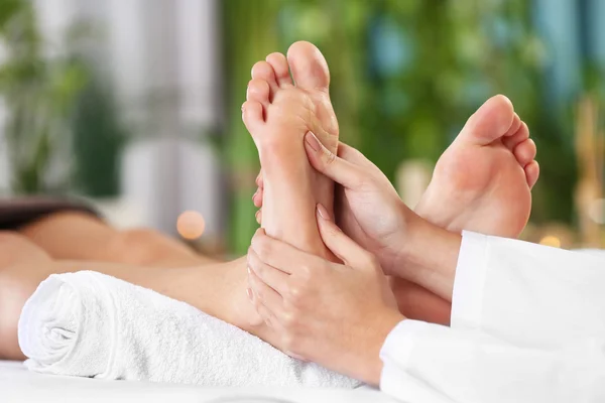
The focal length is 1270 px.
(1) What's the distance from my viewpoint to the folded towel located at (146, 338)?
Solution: 1.25 m
